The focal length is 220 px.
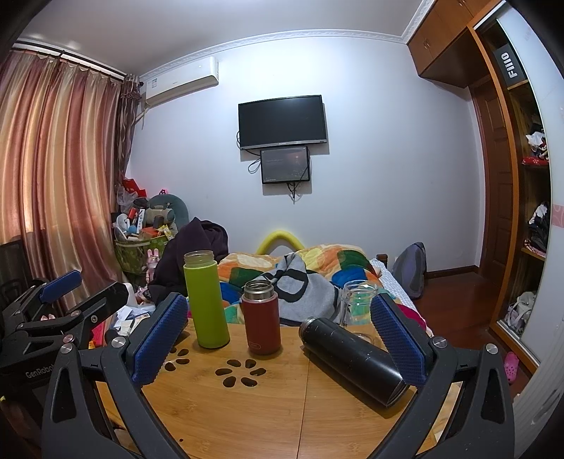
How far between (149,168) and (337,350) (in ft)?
7.99

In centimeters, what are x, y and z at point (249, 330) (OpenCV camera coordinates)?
(-4.8, 16.1, 34.3)

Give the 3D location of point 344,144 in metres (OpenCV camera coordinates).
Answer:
(0.579, -0.773, 1.706)

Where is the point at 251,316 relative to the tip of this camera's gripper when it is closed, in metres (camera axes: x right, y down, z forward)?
(-0.043, 0.095, 0.206)

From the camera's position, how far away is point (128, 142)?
1.87m

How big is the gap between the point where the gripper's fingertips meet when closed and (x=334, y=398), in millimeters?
223

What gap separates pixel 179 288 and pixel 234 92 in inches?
71.43

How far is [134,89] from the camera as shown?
5.605 feet

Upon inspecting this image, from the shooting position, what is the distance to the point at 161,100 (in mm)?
1824

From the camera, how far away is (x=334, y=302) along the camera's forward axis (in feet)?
1.96

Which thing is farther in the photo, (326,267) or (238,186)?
(238,186)

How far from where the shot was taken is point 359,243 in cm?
185.0

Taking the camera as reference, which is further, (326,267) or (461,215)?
(461,215)

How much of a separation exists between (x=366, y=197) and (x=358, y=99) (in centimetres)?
90.7

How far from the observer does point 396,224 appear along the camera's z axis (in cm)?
176.2

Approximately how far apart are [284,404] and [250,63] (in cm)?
240.3

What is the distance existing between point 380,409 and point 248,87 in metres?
2.26

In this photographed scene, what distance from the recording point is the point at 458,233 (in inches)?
65.54

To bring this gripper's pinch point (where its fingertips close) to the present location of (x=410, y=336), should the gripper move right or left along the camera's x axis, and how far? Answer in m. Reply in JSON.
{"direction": "right", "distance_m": 0.055}

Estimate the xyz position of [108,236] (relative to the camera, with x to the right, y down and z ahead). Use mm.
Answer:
(-1595, 15, 1605)

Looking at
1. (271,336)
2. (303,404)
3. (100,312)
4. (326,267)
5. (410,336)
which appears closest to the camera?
(410,336)

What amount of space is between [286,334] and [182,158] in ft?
6.71

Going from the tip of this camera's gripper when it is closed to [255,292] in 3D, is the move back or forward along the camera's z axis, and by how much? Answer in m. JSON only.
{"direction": "forward", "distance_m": 0.207}

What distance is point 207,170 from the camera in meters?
1.92

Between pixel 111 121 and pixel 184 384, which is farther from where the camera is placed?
pixel 111 121

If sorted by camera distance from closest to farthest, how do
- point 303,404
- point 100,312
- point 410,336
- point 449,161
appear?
point 410,336 < point 100,312 < point 303,404 < point 449,161

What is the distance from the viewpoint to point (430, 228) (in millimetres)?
1713
